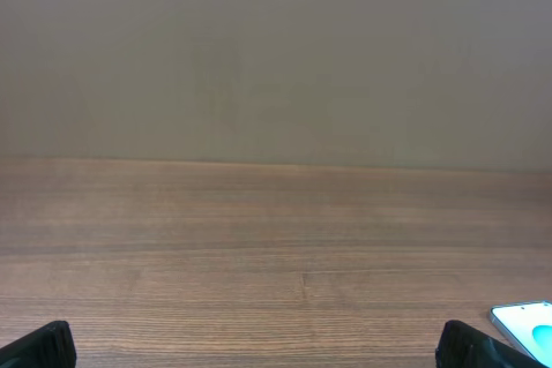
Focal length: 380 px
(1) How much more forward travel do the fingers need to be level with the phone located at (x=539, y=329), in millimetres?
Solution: 175 millimetres
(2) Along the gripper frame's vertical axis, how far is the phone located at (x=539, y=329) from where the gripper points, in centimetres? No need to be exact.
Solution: 17 centimetres down
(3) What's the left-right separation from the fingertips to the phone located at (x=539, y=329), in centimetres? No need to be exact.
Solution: 25 centimetres right
